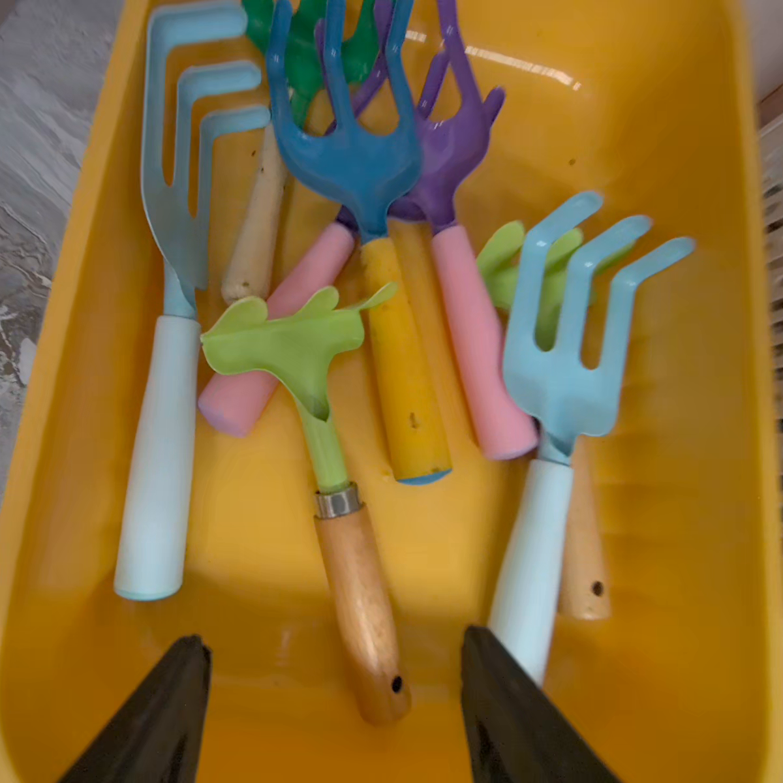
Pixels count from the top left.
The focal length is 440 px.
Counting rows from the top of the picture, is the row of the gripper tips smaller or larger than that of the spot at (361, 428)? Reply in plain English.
The row number is larger for the gripper tips.
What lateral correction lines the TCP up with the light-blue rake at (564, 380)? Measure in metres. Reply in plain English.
Measured sideways from the fingers, the position of the light-blue rake at (564, 380) is 0.103 m right.
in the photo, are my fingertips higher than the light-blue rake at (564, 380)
No.
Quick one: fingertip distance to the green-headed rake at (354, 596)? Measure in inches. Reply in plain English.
The gap from the gripper tips to the green-headed rake at (354, 596) is around 3.1 in.
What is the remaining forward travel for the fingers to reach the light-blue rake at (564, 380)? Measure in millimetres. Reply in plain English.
In the pointing direction, the distance still to close between the jaws and the light-blue rake at (564, 380) is 115 mm.
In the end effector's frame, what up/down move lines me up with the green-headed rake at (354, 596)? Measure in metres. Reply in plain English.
For the arm to point straight at the green-headed rake at (354, 596), its up/down shift in the gripper frame is 0.053 m down.
